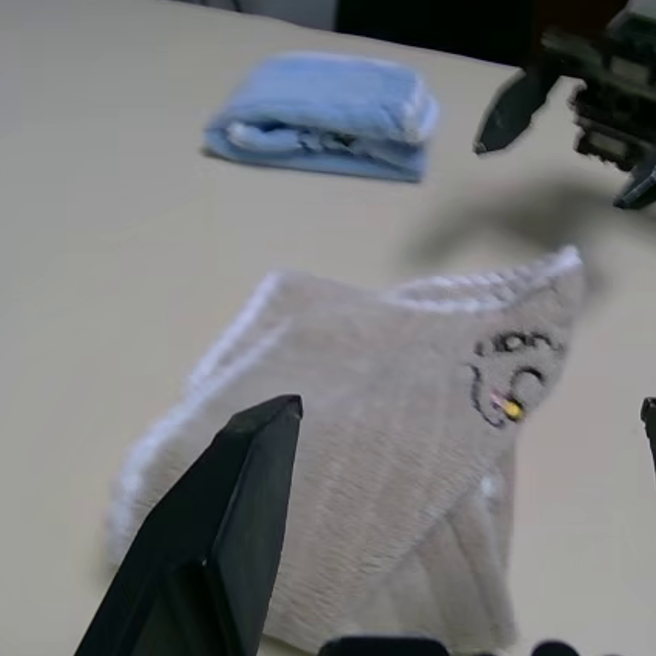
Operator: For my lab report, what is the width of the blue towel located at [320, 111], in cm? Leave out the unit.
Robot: 14.6
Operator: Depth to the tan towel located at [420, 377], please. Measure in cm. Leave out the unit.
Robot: 22.4
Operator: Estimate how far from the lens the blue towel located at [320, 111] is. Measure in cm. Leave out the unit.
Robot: 41.5
